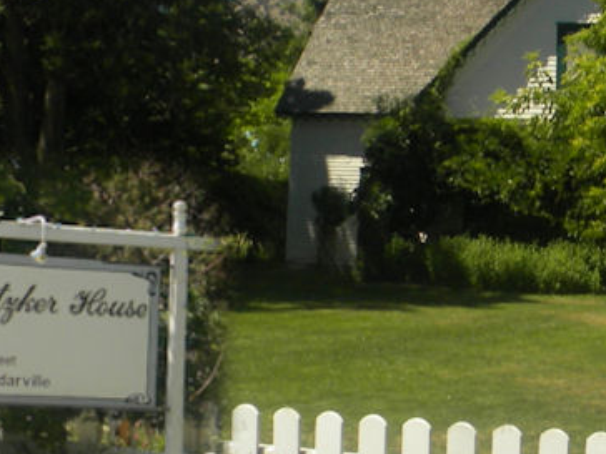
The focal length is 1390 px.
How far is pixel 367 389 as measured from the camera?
43.7 feet

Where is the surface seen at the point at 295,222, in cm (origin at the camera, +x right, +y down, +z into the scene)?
(-16, -11, 3031)

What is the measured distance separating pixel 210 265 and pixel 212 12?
37.9ft

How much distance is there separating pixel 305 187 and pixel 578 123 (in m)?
17.7

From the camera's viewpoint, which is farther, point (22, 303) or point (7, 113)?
point (7, 113)

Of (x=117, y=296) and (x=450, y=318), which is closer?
(x=117, y=296)

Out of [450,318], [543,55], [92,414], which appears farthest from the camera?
[543,55]

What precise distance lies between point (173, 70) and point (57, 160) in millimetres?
3836

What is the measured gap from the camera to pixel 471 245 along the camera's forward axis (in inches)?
988

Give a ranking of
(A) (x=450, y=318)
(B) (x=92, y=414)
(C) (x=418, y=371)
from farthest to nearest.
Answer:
1. (A) (x=450, y=318)
2. (C) (x=418, y=371)
3. (B) (x=92, y=414)

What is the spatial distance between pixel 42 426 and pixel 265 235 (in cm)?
2193

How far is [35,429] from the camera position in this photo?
736 cm

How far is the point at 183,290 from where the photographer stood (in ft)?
23.0

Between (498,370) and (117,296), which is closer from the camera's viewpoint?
(117,296)

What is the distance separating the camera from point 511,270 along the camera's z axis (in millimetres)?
24518

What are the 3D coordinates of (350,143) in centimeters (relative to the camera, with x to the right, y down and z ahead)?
(101, -177, 2967)

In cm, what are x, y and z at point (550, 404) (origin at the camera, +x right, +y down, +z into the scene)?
(233, 168, 1300)

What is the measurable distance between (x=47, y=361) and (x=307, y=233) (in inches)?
935

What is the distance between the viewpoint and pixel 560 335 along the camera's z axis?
18337 millimetres

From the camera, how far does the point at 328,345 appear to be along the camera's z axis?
16593 millimetres

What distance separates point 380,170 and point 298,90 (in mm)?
3985

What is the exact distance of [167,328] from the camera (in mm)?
7648

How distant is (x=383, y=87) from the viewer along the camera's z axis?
29.5 m
